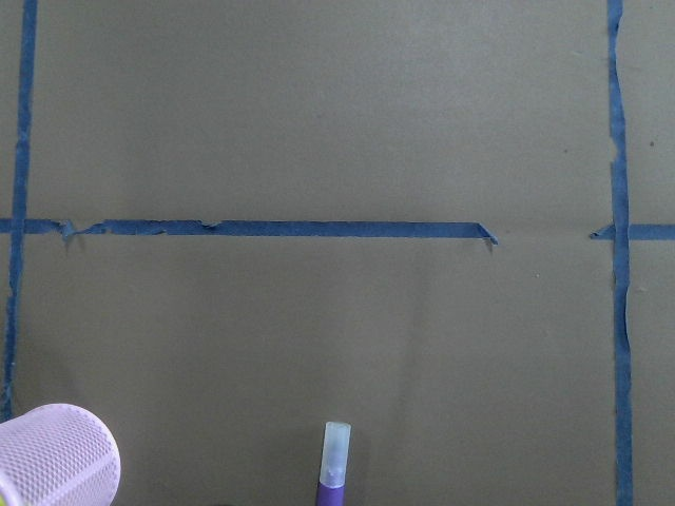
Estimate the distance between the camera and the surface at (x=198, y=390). Looks like 0.315 m.
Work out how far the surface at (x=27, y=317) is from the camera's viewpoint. I'd say 0.322 m.
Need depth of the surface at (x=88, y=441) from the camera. The depth is 0.293 m.
